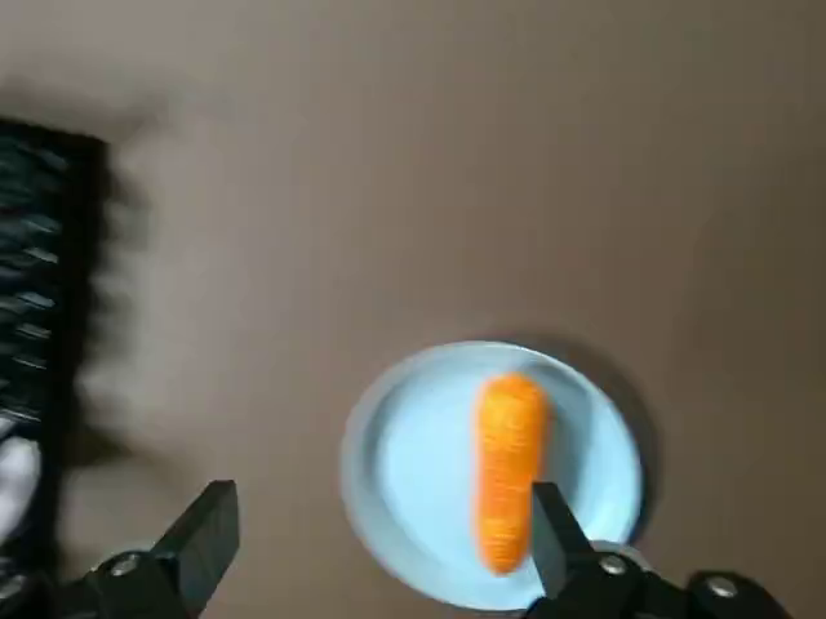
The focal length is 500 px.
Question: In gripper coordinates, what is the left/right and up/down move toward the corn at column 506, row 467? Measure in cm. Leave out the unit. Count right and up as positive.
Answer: 6.2, -5.2

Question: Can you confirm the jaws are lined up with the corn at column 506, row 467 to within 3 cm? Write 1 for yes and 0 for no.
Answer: 0

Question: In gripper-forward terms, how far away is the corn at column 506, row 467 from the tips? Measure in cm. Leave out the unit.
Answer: 13.1

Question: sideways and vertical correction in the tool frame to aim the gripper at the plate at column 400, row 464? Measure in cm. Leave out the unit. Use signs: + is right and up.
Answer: -0.2, -7.2

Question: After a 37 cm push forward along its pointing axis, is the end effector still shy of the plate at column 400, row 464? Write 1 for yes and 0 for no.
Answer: 0

